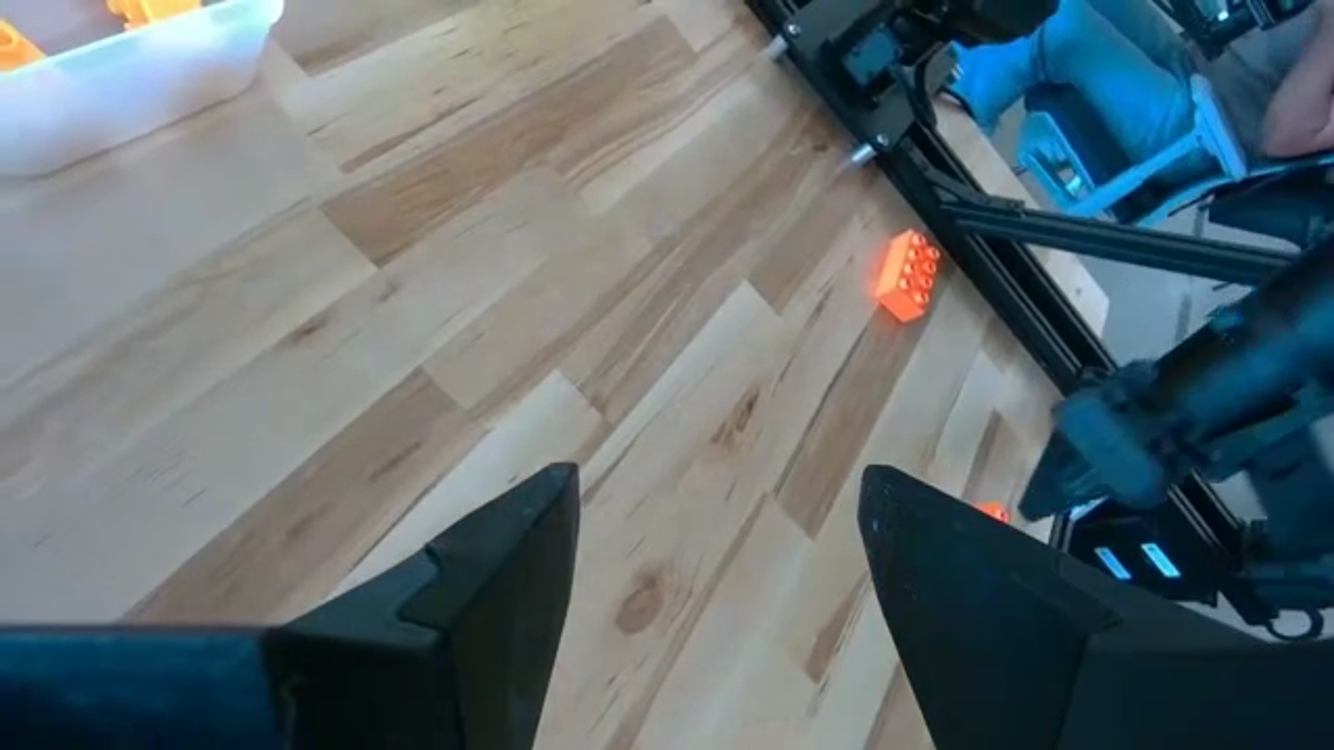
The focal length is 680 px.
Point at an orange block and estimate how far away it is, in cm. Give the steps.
Location: (909, 271)
Opposite edges: (885, 268), (934, 284)
Size in the image = √((934 − 885)² + (284 − 268)²) = 52 px
True size ≈ 4.0 cm
Distance = focal length × true size / size in the image = 680 × 4.0 / 52 = 52.3 cm
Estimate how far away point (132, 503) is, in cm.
23.5
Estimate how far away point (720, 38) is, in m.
0.486
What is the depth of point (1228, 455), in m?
0.335
